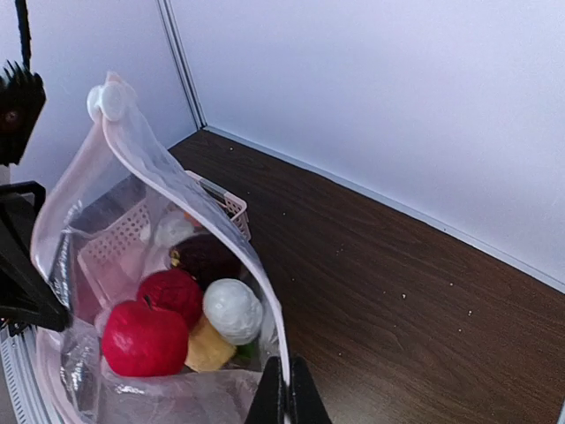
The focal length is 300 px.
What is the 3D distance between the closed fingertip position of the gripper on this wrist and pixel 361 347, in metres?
0.34

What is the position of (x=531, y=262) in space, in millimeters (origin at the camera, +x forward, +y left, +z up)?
(416, -448, -96)

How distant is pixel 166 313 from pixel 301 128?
0.54m

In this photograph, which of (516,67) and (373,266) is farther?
(373,266)

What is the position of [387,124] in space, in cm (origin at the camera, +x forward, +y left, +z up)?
(50.2, -18.0, 15.3)

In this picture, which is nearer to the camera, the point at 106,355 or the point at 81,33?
the point at 106,355

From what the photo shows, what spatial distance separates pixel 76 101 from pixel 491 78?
92.5 centimetres

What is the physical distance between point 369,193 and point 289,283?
0.846 ft

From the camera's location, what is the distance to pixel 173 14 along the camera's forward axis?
2.353ft

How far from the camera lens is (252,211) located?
0.61m

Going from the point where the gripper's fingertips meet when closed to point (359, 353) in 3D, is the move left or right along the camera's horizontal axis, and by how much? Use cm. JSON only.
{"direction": "right", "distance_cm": 10.0}

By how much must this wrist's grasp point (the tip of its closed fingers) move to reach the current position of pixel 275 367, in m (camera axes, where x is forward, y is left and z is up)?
(-0.011, 0.005, 0.008)

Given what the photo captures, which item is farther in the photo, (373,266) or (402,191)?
(402,191)

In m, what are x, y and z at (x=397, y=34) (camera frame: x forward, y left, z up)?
(0.385, -0.171, 0.271)

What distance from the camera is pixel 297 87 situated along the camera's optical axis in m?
0.59

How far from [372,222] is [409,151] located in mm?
148

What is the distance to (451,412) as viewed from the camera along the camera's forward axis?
0.950 ft

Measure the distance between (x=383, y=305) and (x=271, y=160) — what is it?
45.2cm

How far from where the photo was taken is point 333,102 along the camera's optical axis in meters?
0.56

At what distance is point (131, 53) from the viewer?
70.1 cm

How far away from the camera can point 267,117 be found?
729 mm

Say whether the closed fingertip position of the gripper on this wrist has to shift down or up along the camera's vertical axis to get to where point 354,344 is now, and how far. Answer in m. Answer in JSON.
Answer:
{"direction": "down", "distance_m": 0.136}

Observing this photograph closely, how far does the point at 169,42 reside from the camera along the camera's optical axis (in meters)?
0.78

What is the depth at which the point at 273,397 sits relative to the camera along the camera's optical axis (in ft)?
0.22

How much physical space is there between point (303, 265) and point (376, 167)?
24.7 centimetres

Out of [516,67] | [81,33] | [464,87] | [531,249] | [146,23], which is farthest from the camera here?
[146,23]

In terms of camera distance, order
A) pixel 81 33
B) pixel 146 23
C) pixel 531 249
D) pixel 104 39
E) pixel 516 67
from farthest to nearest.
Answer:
pixel 146 23
pixel 104 39
pixel 81 33
pixel 531 249
pixel 516 67
